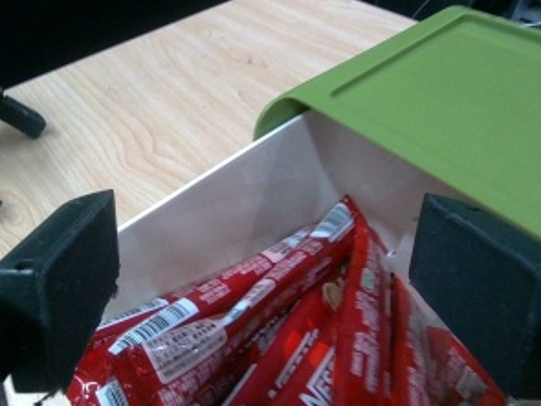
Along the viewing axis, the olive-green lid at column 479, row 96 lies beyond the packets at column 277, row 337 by 2.4 cm.
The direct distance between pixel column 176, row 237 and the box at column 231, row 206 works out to 2.8 cm.
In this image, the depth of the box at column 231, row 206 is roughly 17.3 cm.
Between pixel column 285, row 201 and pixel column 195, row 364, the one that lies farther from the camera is pixel column 285, row 201.
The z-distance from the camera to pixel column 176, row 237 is 15.8 cm.
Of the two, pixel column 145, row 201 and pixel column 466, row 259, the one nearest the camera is pixel column 466, row 259.
